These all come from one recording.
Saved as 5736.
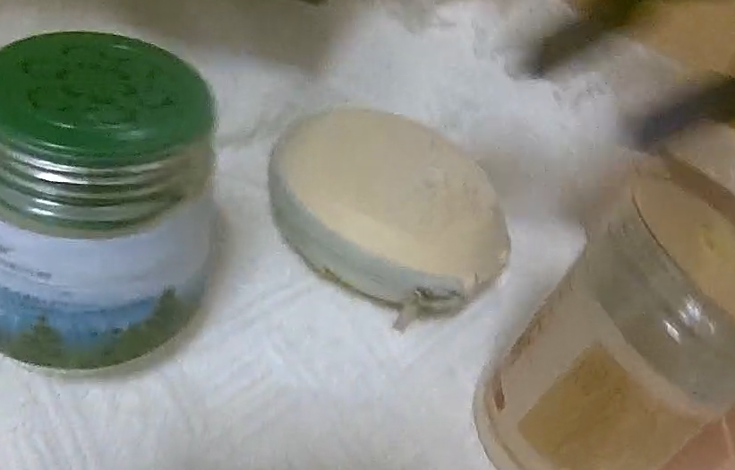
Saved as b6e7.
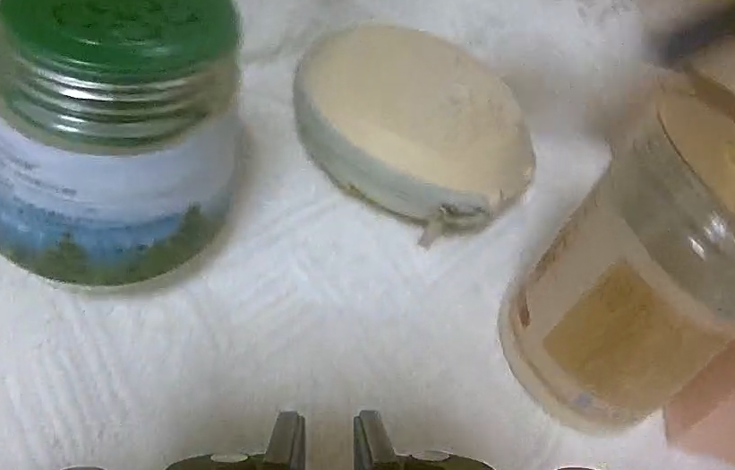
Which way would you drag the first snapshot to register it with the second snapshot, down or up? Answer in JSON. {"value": "up"}
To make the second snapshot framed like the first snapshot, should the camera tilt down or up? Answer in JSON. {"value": "up"}
